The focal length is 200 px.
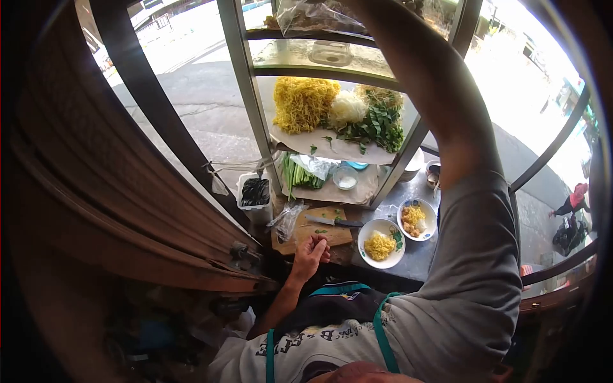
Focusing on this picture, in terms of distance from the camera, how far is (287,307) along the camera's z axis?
427 millimetres

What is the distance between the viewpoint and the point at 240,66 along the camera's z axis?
0.966ft

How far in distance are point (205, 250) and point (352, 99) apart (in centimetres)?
53.4

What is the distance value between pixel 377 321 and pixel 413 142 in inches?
14.88

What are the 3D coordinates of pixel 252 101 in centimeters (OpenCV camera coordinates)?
(-11.0, -17.8, 37.5)

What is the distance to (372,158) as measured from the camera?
1.614 feet

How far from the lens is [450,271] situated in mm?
143

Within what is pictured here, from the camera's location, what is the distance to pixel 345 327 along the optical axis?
233 mm

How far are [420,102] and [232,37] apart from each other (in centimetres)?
30.0

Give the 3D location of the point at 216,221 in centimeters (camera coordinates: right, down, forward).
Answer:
(-19.7, 7.9, 40.4)

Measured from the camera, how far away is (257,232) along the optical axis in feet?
2.336

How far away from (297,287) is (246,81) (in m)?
0.473

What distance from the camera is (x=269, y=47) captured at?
1.206 feet

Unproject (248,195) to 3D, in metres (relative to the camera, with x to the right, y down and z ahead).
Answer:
(-0.174, 0.027, 0.596)

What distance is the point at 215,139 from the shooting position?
2.829 metres

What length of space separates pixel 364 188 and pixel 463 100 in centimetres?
61.3

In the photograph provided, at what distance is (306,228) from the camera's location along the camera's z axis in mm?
688

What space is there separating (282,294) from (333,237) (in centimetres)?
29.7
